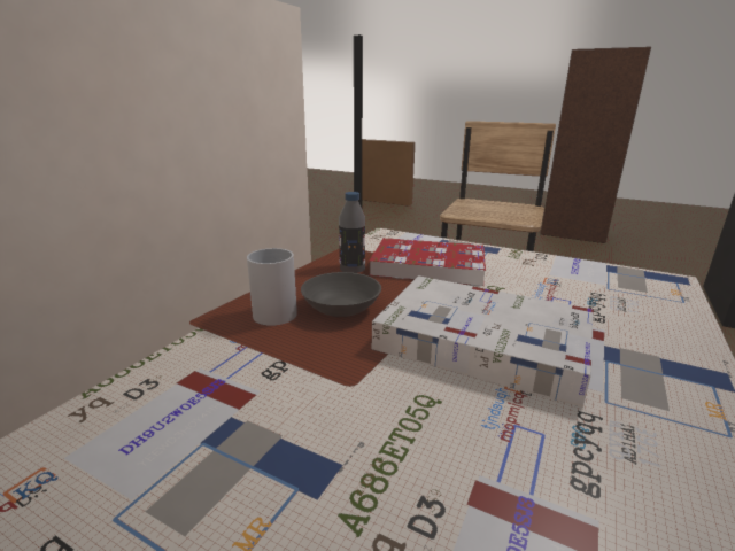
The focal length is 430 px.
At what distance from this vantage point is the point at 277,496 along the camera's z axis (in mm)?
420

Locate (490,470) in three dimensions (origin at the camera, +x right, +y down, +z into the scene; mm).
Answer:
(129, 204, 452)

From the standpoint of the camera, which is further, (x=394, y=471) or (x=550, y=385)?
(x=550, y=385)

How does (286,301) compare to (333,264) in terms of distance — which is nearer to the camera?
(286,301)

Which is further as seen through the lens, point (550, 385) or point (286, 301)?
point (286, 301)

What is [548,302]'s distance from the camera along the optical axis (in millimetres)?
708

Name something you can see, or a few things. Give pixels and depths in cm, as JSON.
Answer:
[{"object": "box", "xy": [492, 336], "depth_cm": 60.5}, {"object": "bottle", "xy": [351, 234], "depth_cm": 91.2}, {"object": "book", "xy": [428, 261], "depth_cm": 92.1}, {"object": "bowl", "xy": [341, 293], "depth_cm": 82.8}]

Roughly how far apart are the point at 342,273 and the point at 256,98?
1.828 feet

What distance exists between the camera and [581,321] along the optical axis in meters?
0.647

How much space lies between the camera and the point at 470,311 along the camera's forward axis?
2.215 ft

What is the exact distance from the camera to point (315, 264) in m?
0.992

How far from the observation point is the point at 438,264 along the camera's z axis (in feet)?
2.963

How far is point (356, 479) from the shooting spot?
44.0 cm

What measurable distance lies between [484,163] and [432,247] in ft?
4.473

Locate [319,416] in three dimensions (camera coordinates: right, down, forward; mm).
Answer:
(-58, 171, 526)

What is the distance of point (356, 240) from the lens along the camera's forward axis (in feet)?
3.013

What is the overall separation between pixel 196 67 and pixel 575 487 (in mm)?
992

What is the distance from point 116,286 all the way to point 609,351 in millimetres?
886
